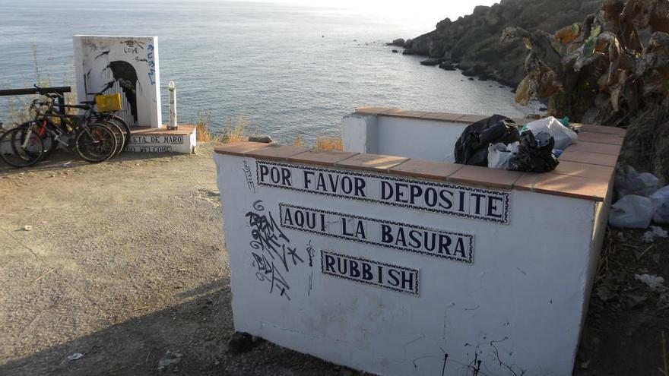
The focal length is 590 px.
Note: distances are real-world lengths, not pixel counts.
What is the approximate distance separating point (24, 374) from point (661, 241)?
5.02 m

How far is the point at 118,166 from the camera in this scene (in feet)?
31.0

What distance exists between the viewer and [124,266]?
5.96 metres

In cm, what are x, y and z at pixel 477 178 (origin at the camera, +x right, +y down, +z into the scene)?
(80, -5, 331)

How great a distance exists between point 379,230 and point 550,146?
1.12 m

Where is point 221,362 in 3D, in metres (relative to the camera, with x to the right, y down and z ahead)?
(-0.82, 1.27, 4.32)

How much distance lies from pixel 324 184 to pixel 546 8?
46.0 meters

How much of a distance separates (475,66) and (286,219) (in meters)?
41.2

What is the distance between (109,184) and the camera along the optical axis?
8586 mm

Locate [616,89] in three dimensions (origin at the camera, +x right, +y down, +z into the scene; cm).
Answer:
(341, -119, 716)

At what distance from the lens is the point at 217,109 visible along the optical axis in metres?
27.7

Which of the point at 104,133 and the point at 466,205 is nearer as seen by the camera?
the point at 466,205

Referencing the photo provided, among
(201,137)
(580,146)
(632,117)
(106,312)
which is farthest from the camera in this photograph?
(201,137)

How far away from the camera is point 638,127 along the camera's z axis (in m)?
7.41

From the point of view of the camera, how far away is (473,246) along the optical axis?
340 cm

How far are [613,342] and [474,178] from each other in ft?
5.22

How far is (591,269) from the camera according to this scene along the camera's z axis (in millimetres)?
3631

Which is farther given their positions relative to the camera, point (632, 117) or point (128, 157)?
point (128, 157)

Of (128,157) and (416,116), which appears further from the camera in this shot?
(128,157)

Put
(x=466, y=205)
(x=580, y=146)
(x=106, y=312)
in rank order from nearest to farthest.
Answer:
(x=466, y=205) → (x=580, y=146) → (x=106, y=312)

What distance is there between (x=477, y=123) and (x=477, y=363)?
1.78 metres

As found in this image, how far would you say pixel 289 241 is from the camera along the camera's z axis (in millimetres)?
4086

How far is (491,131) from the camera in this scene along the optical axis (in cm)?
411
